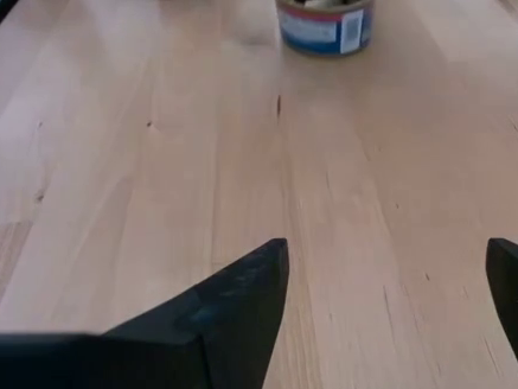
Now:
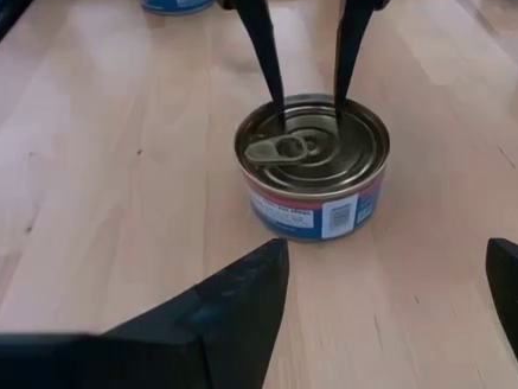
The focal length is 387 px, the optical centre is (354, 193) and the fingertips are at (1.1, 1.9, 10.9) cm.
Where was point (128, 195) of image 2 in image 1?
[137, 165]
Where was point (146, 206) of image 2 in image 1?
[155, 178]
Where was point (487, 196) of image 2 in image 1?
[499, 176]
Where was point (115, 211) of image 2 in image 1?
[124, 182]
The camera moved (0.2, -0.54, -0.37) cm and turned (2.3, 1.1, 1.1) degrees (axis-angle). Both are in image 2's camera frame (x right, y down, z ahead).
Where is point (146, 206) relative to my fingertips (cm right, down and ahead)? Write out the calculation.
Same point in image 1: (155, 178)
Lens distortion: small
Without the rotation = (155, 178) rotated by (-2.3, -1.1, -1.1) degrees = (146, 197)
Disparity in y = 197 − 206 = -9 px, too small to triangulate
Estimated depth ≈ 23.2 cm
Right of the camera = (x − centre x) × depth ÷ focal length = (146 − 354) × 23.2 ÷ 387 = -12.5 cm
Down from the camera = (y − centre y) × depth ÷ focal length = (206 − 193) × 23.2 ÷ 387 = 0.8 cm
From the fingertips = (right, down, depth) − fingertips = (-12.5, 0.8, 23.2) − (1.1, 1.9, 10.9) = (-13.6, -1.1, 12.3) cm
Between the fingers? no
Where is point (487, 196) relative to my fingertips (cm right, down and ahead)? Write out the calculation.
Same point in image 1: (499, 176)
Lens distortion: small
Without the rotation = (499, 176) rotated by (-2.3, -1.1, -1.1) degrees = (490, 189)
Disparity in y = 189 − 196 = -7 px, too small to triangulate
Estimated depth ≈ 25.2 cm
Right of the camera = (x − centre x) × depth ÷ focal length = (487 − 354) × 25.2 ÷ 387 = 8.7 cm
Down from the camera = (y − centre y) × depth ÷ focal length = (196 − 193) × 25.2 ÷ 387 = 0.2 cm
From the fingertips = (right, down, depth) − fingertips = (8.7, 0.2, 25.2) − (1.1, 1.9, 10.9) = (7.6, -1.7, 14.3) cm
Between the fingers? no
